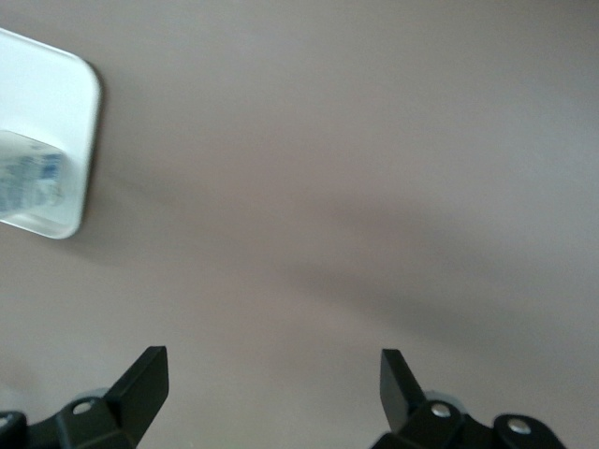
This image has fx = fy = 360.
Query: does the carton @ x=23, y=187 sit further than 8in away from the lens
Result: yep
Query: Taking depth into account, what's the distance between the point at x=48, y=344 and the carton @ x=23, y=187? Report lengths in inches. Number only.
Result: 9.8
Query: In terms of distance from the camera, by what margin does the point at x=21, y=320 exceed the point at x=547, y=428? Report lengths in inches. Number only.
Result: 15.8
